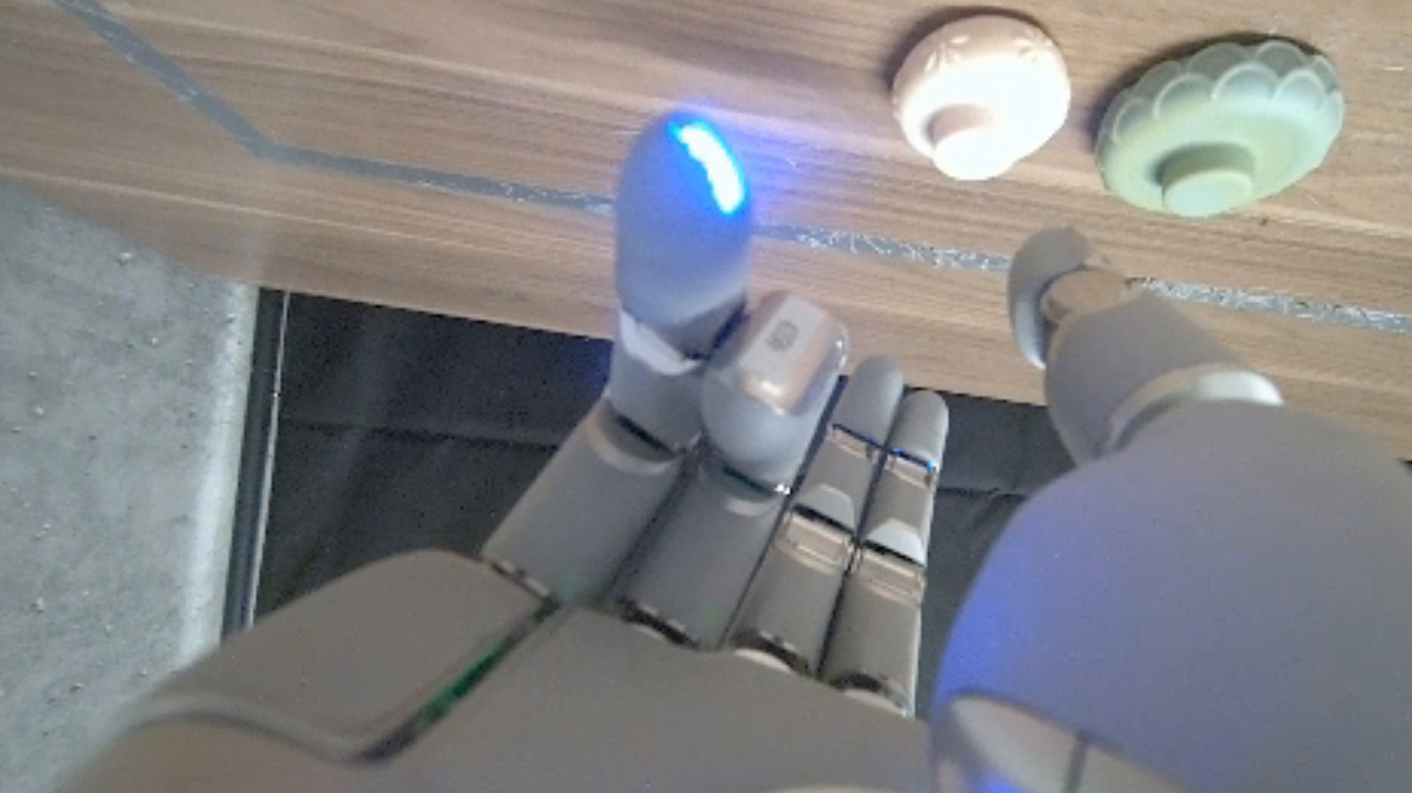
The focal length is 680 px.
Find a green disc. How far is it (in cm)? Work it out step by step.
Pixel: (1218, 126)
Opposite edges: (1189, 52), (1248, 206)
Size in pixels = sqrt((1248 - 1189)^2 + (206 - 52)^2) = 165 px
Real size: about 4.8 cm
Depth = focal length * real size / size in pixels = 680 * 4.8 / 165 = 19.8 cm
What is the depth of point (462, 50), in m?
0.223
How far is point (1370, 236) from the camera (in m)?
0.262
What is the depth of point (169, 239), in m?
0.453
